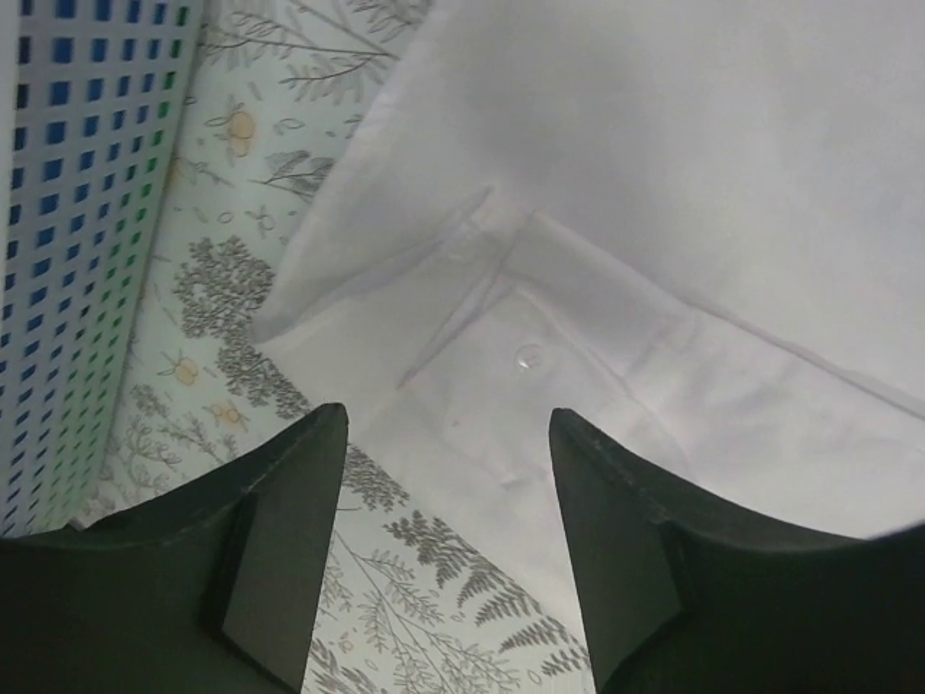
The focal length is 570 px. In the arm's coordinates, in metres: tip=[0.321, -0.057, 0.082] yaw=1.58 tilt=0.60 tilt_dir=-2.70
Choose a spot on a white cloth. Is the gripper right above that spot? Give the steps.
White cloth: pixel (708, 289)
Where the gripper would land: (498, 344)
Error right in the image ≈ 0.068 m
Error up in the image ≈ 0.024 m
Image right, in the arm's axes = (cos(yaw), sin(yaw)) = (cos(1.58), sin(1.58)) = (-0.009, 1.000)
Image up, in the arm's axes = (-sin(yaw), cos(yaw)) = (-1.000, -0.009)
Move = error right · image right + error up · image up = 0.068 · (-0.009, 1.000) + 0.024 · (-1.000, -0.009) = (-0.025, 0.068) m
Target = tip + move = (0.321, -0.057) + (-0.025, 0.068) = (0.296, 0.011) m
Length of the move = √((-0.025)² + 0.068²) = 0.072 m
Lined up (within 0.02 m)? 0.072 ≥ 0.02, so no
